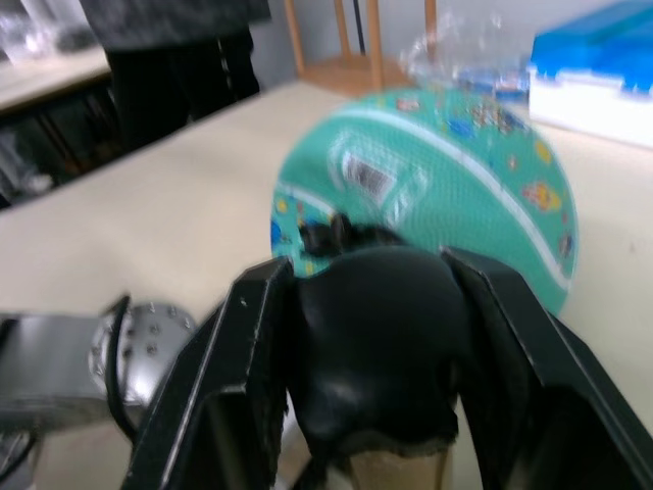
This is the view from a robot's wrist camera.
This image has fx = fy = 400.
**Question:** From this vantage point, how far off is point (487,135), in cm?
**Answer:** About 18.5 cm from the camera.

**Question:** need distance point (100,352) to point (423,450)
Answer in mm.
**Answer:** My estimate is 203 mm.

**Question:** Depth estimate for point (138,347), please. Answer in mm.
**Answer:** 211 mm from the camera.

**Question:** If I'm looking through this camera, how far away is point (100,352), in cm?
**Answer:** It's 21.0 cm away.

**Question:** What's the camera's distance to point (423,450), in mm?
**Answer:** Close to 61 mm.

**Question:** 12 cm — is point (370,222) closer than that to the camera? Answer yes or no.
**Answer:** No.

